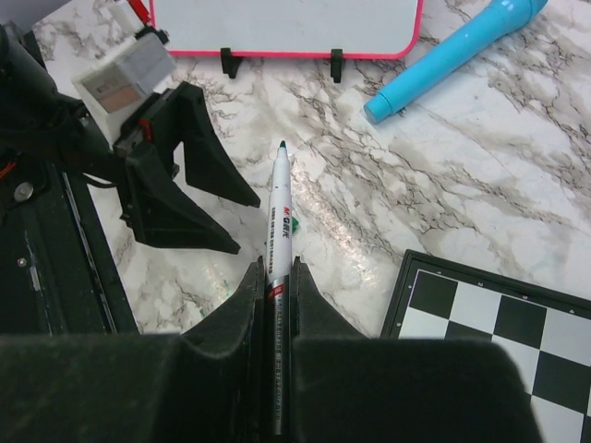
Prompt: Tell me how far into the scene pixel [466, 221] sits, measured from the camera. Tell me briefly.
Response: Depth: 0.357m.

Prompt: Hey, which is nearer the camera, pixel [207, 257] or pixel [121, 178]? Tell me briefly.
Response: Should be pixel [121, 178].

Prompt: camera to pixel [225, 285] distance pls
Tell me briefly.
Response: Roughly 0.389m.

Prompt: Pixel [57, 80] — depth? Tell me briefly.
Response: About 0.564m from the camera.

Prompt: What's the camera depth reading for pixel [482, 83]? Tell me briefly.
Response: Around 0.403m.

Prompt: dist pixel [466, 221] to pixel [225, 285]? Answer in a sentence.
Response: I get 0.256m.

